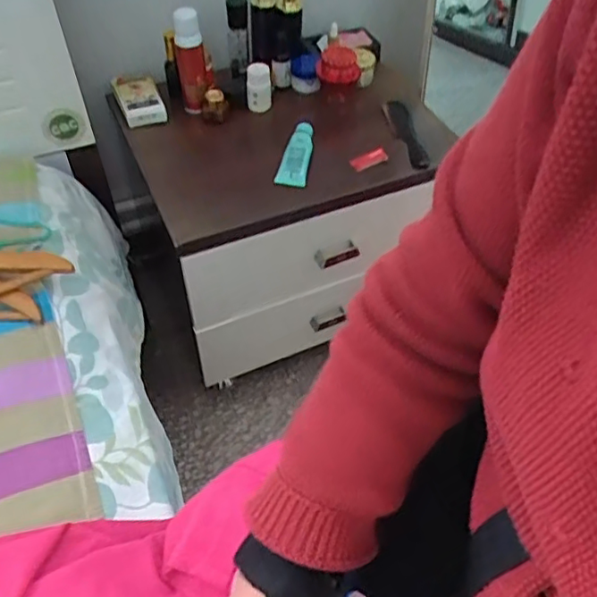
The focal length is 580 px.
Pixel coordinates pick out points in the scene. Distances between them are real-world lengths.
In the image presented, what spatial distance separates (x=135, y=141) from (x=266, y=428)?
1.867 ft

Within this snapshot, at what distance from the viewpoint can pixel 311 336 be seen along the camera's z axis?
3.621 ft

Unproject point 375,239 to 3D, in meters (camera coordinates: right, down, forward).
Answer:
(0.126, -0.095, 0.948)

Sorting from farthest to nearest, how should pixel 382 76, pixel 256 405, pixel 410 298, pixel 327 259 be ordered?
pixel 256 405 > pixel 382 76 > pixel 327 259 > pixel 410 298

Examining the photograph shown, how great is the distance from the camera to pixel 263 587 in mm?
343

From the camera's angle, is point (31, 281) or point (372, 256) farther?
point (372, 256)

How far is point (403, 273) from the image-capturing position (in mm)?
347

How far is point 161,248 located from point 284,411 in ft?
1.464

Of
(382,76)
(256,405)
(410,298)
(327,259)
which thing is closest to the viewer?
(410,298)

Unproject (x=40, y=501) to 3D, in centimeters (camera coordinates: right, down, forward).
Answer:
(-21.9, 17.3, 49.6)

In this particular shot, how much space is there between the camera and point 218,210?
2.979 ft

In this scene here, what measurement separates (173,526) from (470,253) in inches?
14.04

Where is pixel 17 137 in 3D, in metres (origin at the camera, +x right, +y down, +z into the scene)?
(-0.402, -0.231, 0.834)

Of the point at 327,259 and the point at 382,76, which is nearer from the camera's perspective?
the point at 327,259

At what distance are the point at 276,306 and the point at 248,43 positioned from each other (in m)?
0.429

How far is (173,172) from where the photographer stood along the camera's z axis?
881mm

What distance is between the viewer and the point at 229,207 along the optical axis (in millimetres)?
919

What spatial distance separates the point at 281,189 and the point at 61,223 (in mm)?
309

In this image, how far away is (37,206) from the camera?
2.470 ft

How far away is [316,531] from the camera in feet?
1.113

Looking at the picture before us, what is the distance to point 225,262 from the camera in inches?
33.54

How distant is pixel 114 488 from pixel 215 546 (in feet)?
0.375

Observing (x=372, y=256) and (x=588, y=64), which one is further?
(x=372, y=256)
